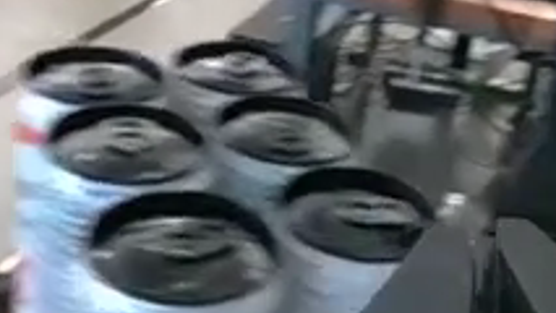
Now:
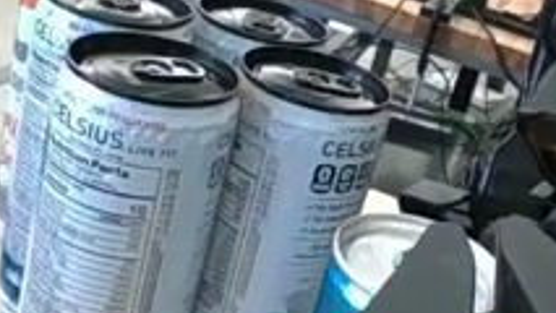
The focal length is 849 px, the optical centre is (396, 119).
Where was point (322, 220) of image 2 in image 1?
out of view
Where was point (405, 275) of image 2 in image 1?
on the gripper
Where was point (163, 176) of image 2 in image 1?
out of view
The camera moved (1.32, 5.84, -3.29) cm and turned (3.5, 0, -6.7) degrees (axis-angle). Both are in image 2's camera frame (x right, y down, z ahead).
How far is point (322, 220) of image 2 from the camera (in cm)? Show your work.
In image 1: out of view, so can't triangulate
Depth: about 28.0 cm
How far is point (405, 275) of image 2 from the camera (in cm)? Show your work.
In image 1: it moves with the camera, so can't triangulate
Depth: about 8.7 cm
